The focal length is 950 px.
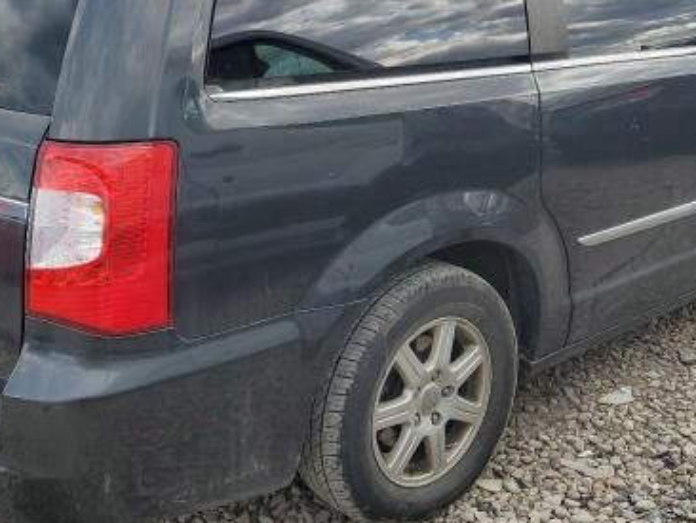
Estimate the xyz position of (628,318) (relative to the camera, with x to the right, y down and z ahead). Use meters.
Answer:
(0.94, 0.19, 3.17)

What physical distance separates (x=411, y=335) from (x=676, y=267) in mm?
1316

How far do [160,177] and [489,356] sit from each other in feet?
3.79

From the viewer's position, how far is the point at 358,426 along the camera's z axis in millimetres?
2319

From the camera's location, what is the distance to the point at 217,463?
2146 mm

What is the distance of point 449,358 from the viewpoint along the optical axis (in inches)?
101

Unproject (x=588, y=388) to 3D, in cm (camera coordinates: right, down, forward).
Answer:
(86, 45, 338)

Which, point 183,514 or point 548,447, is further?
point 548,447

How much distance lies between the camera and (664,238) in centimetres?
314

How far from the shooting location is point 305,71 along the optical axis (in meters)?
2.13

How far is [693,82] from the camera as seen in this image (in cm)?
303

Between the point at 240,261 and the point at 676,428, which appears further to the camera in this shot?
the point at 676,428

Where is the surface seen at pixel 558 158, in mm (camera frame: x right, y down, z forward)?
(589, -288, 2640)

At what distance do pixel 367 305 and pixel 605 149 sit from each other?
97 centimetres

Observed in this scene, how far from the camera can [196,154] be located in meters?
1.91

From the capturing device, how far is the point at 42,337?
1.95 m

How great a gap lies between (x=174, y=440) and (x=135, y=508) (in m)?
0.18

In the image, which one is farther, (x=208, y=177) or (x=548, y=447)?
(x=548, y=447)

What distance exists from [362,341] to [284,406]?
9.6 inches

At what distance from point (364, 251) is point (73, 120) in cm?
72

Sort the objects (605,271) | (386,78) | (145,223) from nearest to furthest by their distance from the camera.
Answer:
(145,223)
(386,78)
(605,271)

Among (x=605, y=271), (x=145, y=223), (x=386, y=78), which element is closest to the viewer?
(x=145, y=223)

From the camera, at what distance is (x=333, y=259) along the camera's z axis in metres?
2.17
